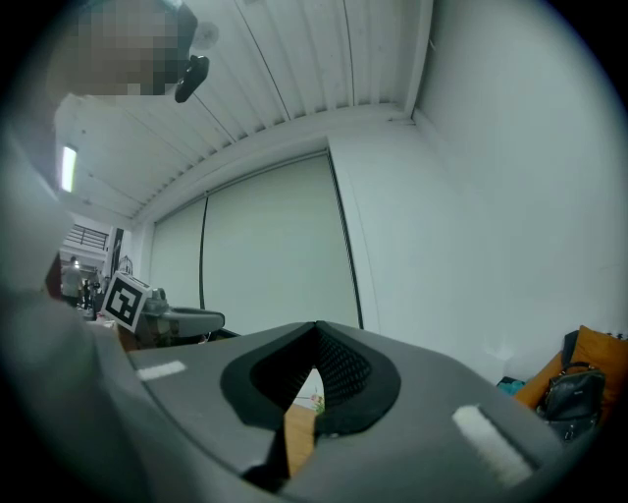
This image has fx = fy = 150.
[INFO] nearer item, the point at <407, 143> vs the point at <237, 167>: The point at <407, 143>.
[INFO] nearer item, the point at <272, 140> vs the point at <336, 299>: The point at <336, 299>.
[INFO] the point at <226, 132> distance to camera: 1.26 m.
